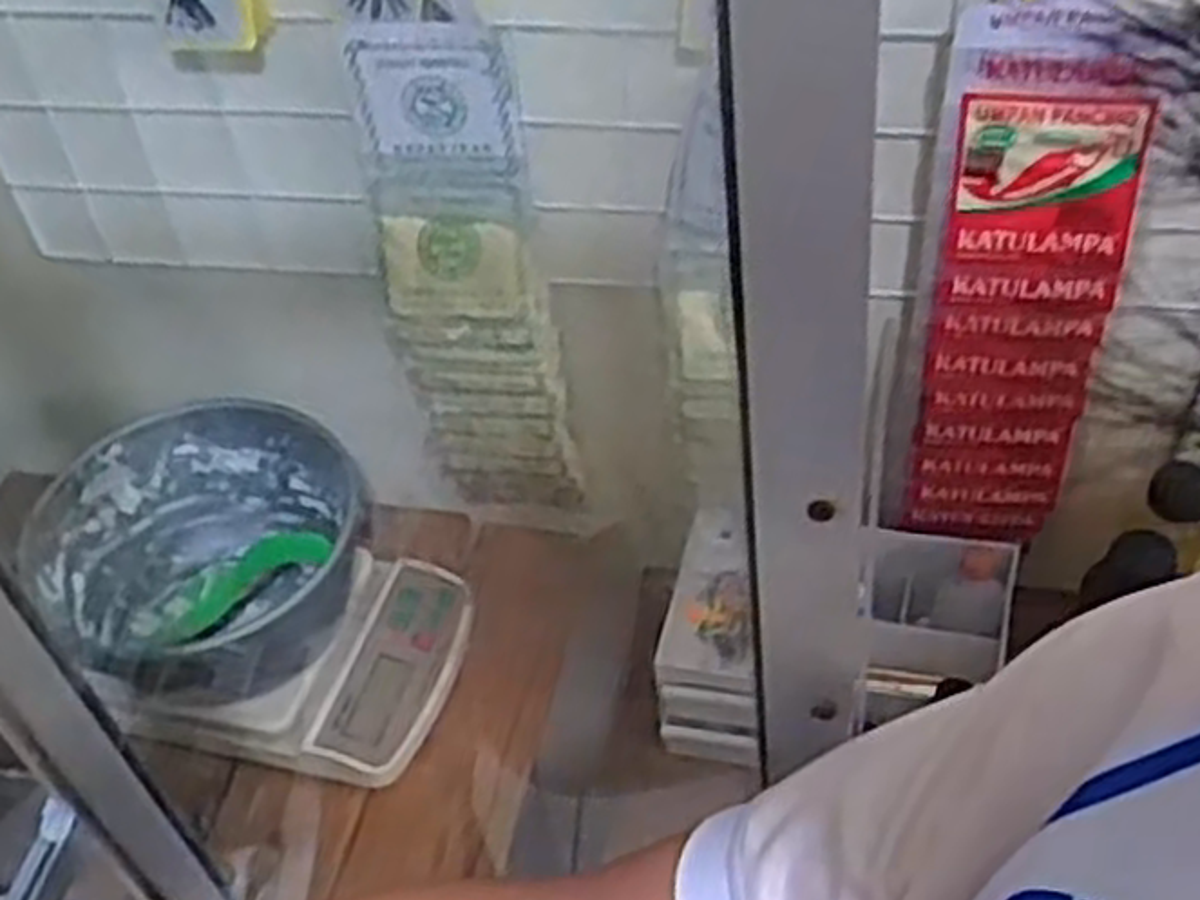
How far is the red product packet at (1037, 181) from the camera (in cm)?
74.0
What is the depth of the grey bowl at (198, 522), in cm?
86.3
